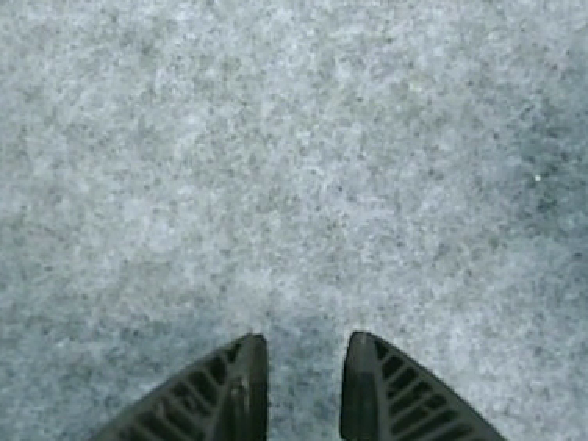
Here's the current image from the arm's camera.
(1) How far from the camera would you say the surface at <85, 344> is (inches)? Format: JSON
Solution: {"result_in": 6.5}
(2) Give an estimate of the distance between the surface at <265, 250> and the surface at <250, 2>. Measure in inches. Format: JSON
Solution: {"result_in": 2.4}
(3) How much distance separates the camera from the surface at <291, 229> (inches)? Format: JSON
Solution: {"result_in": 6.5}
